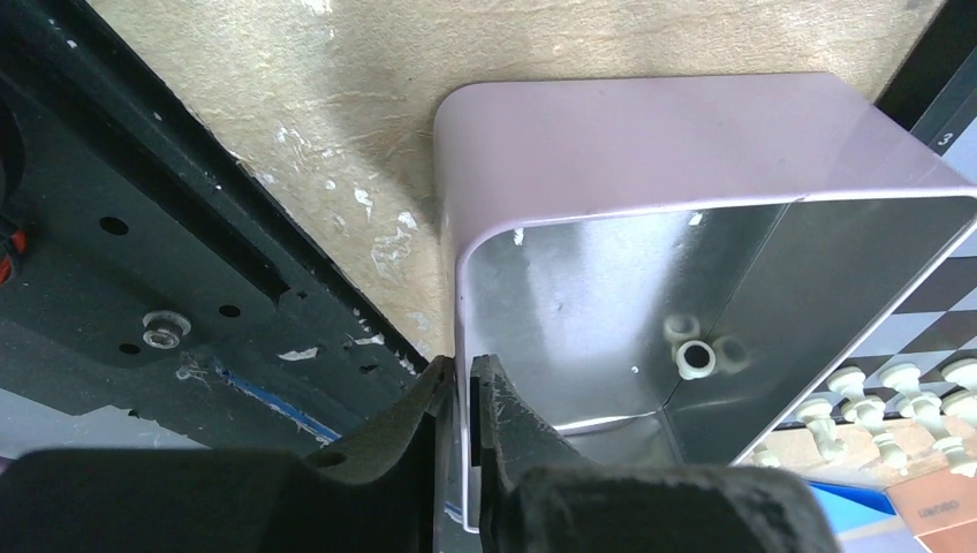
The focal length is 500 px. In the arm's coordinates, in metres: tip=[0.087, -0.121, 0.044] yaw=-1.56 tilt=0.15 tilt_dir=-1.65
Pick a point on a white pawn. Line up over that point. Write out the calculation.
White pawn: at (863, 409)
Where the gripper would land: (458, 280)
Error right in the picture ≈ 0.201 m
Error up in the picture ≈ -0.101 m
Picture right, in the arm's axes = (cos(yaw), sin(yaw)) = (cos(-1.56), sin(-1.56)) = (0.011, -1.000)
Picture up, in the arm's axes = (-sin(yaw), cos(yaw)) = (1.000, 0.011)
Move = error right × picture right + error up × picture up = 0.201 × (0.011, -1.000) + (-0.101) × (1.000, 0.011) = (-0.099, -0.202) m
Goal = tip + move = (0.087, -0.121) + (-0.099, -0.202) = (-0.012, -0.323) m
Length of the move = √((-0.099)² + (-0.202)²) = 0.225 m
Lined up to begin with (within 0.02 m)? 0.225 ≥ 0.02, so no
